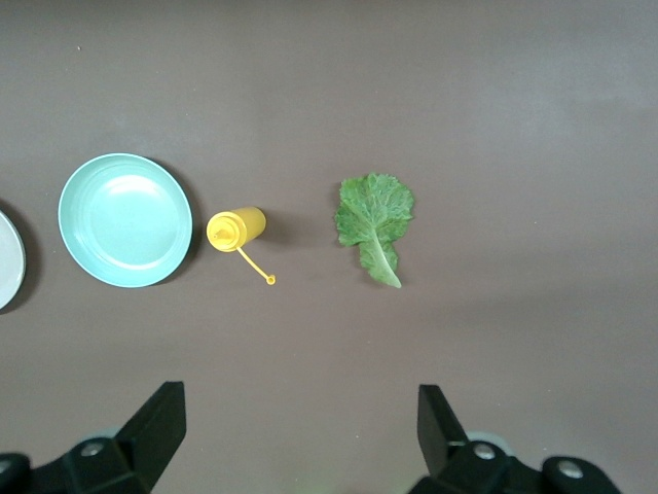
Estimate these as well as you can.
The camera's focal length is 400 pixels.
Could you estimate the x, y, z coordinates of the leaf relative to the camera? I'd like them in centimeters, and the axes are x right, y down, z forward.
(6.2, -4.9, 58.5)
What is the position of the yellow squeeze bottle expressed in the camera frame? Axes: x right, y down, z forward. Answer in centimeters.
(-11.5, -2.3, 45.8)
